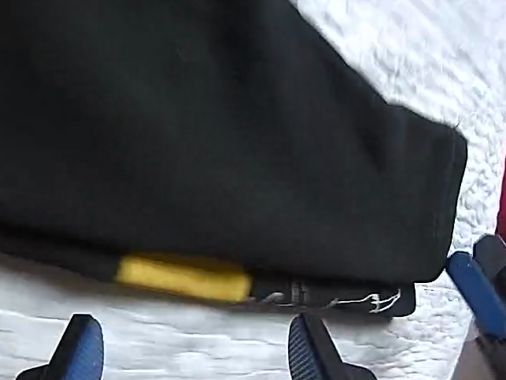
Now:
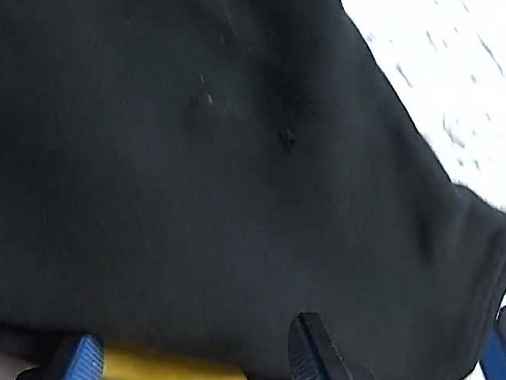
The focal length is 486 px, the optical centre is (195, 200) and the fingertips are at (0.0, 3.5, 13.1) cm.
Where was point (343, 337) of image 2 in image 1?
[322, 241]
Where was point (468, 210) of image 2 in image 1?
[407, 124]
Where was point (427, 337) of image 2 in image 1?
[394, 233]
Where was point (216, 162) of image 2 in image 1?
[193, 109]
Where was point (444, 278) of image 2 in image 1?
[398, 182]
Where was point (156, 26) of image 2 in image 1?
[134, 16]
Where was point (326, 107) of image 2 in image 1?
[270, 51]
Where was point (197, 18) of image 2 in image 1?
[162, 4]
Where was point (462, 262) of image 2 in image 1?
[412, 168]
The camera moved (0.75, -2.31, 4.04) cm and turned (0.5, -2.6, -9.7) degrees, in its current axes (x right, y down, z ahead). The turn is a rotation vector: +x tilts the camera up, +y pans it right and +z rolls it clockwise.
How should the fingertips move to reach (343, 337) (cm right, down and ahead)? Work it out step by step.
In image 1: (322, 241)
Lens distortion: too large to triangulate
Depth by eye ≈ 16.4 cm
Right of the camera ≈ 5.3 cm
Down from the camera ≈ 4.9 cm
From the fingertips = (right, down, depth) - fingertips = (5.3, 4.9, 16.4) - (0.0, 3.5, 13.1) = (5.3, 1.4, 3.3) cm
Is that point where the fingertips would close? no
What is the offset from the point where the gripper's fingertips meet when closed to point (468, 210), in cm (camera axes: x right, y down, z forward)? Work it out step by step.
In image 1: (407, 124)
Lens distortion: too large to triangulate
Depth by eye ≈ 19.7 cm
Right of the camera ≈ 12.5 cm
Down from the camera ≈ 0.5 cm
From the fingertips = (right, down, depth) - fingertips = (12.5, 0.5, 19.7) - (0.0, 3.5, 13.1) = (12.5, -3.0, 6.6) cm
Is that point where the fingertips would close? no
